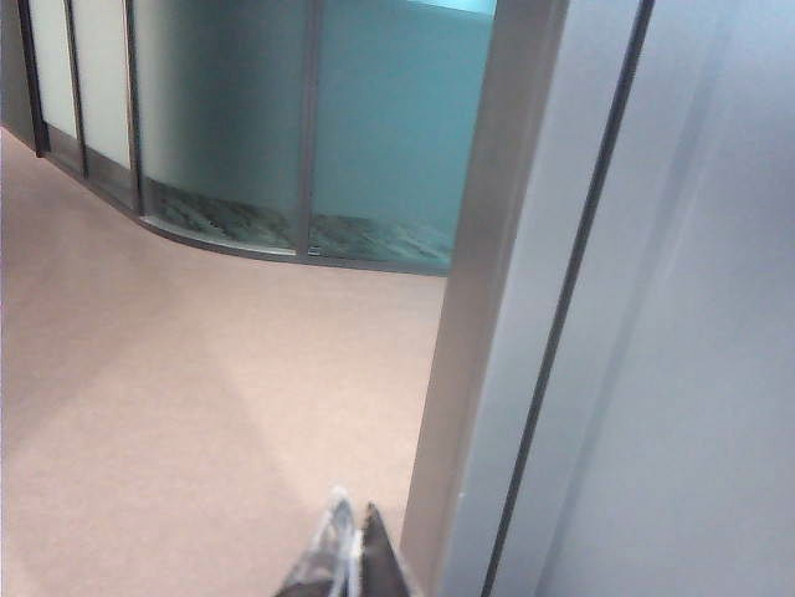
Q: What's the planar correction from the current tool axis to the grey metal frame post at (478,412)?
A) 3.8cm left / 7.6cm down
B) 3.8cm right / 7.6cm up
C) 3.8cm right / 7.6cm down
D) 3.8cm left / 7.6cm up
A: C)
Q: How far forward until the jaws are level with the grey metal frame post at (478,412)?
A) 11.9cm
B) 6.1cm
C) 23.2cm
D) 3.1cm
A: A)
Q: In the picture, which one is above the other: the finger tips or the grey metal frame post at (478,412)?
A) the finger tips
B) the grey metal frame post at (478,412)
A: B)
